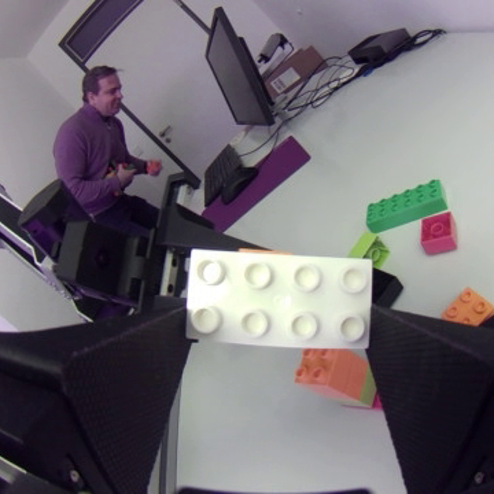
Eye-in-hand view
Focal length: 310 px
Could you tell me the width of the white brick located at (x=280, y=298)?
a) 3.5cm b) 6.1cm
a
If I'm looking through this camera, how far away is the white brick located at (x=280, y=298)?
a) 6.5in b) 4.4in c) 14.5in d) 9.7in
b
